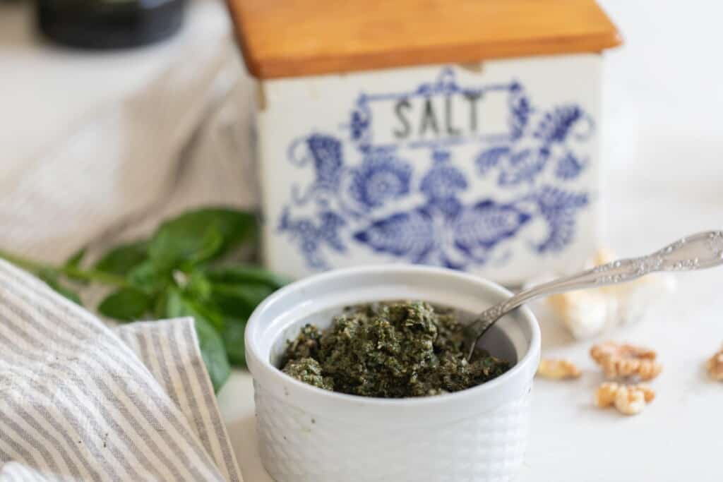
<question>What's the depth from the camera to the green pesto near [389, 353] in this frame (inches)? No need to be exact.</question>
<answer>About 20 in.</answer>
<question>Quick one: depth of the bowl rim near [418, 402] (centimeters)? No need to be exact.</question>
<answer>48 cm or so.</answer>
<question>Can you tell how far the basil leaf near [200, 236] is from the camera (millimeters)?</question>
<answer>Around 630 mm.</answer>
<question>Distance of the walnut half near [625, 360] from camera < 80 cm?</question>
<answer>yes</answer>
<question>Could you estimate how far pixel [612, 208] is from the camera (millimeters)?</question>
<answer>687 mm from the camera.</answer>
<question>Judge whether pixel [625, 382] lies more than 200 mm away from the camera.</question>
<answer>yes</answer>
